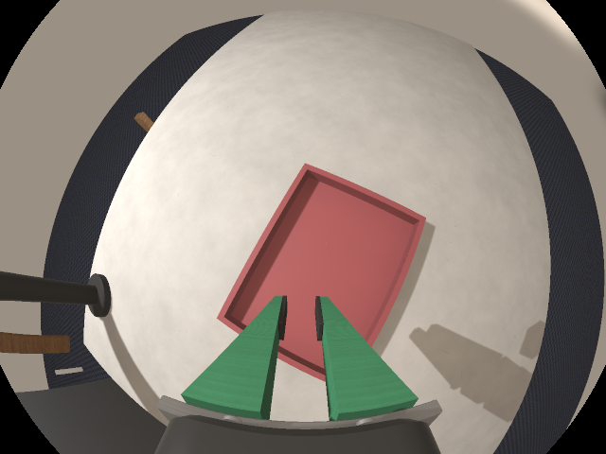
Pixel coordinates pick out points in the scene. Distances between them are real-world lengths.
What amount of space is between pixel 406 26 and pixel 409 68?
43.2cm

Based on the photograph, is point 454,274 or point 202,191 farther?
point 202,191

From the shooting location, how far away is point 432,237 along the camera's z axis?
239 mm

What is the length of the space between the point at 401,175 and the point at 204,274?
31.1 centimetres

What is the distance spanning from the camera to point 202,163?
0.32 meters

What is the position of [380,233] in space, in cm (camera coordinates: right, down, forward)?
(9.6, 0.8, 24.6)

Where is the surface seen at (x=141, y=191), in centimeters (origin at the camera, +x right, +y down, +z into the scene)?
(-32.0, -7.0, 31.9)

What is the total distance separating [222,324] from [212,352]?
45 mm

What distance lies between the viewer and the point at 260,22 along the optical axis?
53.2 centimetres

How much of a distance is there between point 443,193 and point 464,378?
27.9 cm

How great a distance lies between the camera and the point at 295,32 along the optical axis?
0.45 m

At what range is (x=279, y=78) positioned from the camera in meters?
0.36

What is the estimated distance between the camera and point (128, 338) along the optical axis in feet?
0.78

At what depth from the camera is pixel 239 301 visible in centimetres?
24.0

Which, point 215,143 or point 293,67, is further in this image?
point 293,67

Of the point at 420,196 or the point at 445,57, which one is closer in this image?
the point at 420,196

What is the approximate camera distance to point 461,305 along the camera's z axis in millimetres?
207
